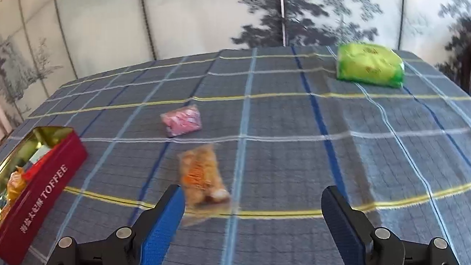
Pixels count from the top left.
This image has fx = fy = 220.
Query: Width of the pink snack greater than 10 centimeters?
Result: No.
Query: Tell me how far into the scene the green pack sits, measured from the camera. I need it in cm. Roughly is fine.
Result: 36 centimeters.
Query: Say which is nearer to the lens: the pink snack or the checked cloth.
Result: The checked cloth.
